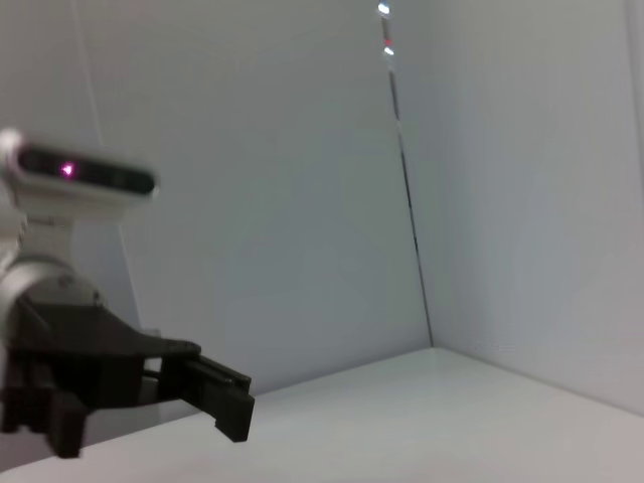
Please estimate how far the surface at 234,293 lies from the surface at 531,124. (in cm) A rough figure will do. 44 cm
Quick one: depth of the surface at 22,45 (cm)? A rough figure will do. 75 cm
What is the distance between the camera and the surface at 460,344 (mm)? 852 mm
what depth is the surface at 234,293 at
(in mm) 839 mm
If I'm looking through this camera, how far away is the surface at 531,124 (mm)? 649 mm
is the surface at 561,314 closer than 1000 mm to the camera yes
